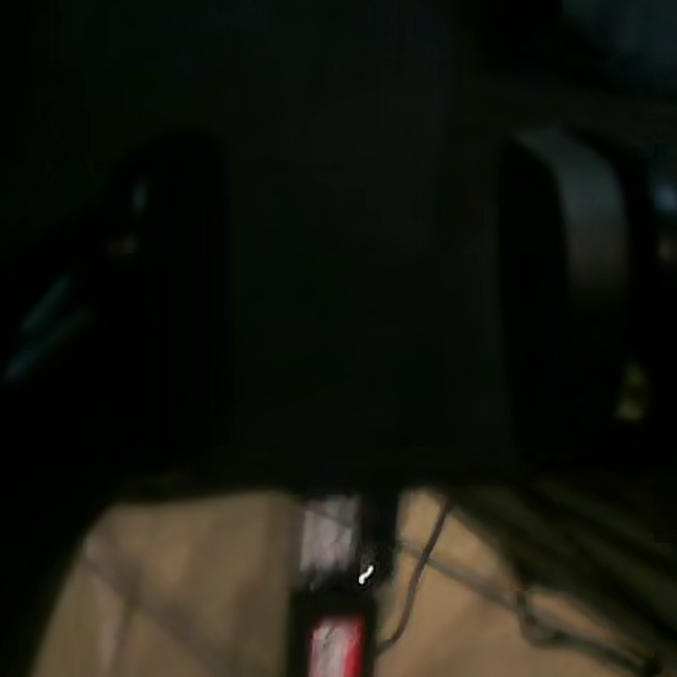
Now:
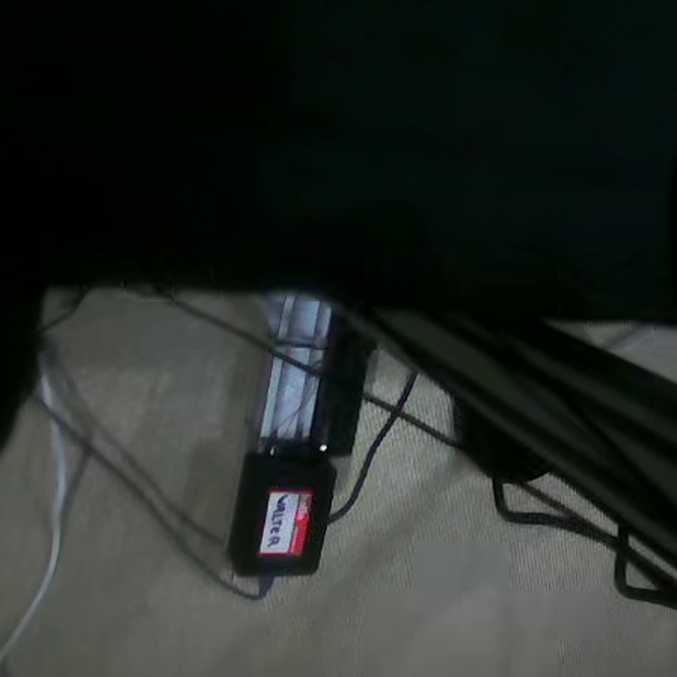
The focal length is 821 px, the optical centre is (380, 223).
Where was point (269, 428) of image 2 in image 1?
[308, 562]
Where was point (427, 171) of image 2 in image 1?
[346, 388]
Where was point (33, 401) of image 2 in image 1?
[78, 558]
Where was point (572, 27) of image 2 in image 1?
[452, 260]
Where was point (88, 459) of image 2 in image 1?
[133, 613]
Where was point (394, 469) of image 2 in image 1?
[439, 594]
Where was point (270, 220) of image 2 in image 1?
[222, 444]
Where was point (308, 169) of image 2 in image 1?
[248, 401]
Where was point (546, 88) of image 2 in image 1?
[437, 309]
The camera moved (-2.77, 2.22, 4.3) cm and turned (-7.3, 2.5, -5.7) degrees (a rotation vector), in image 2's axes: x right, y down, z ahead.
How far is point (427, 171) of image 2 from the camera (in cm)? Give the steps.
Match in image 1: (346, 388)
Lens distortion: small
Corrected for the turn = (346, 388) rotated by (7.3, -2.5, 5.7) degrees = (300, 276)
Shift in x = 300 - 427 = -127 px
Pixels from centre = 300 - 380 = -80 px
Depth = (focal length · move right - pixels from centre · move ahead) / shift = (821 · (-2.77) - (-80) · 4.3) / (-127) = (-2274.17 - (-344)) / (-127) = -1930.17 / (-127) = 15.2 cm
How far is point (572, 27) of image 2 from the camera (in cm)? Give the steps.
Match in image 1: (452, 260)
Lens distortion: small
Corrected for the turn = (452, 260) rotated by (7.3, -2.5, 5.7) degrees = (417, 161)
Shift in x = 417 - 572 = -155 px
Pixels from centre = 417 - 380 = 37 px
Depth = (focal length · move right - pixels from centre · move ahead) / shift = (821 · (-2.77) - 37 · 4.3) / (-155) = (-2274.17 - 159.1) / (-155) = -2433.27 / (-155) = 15.7 cm
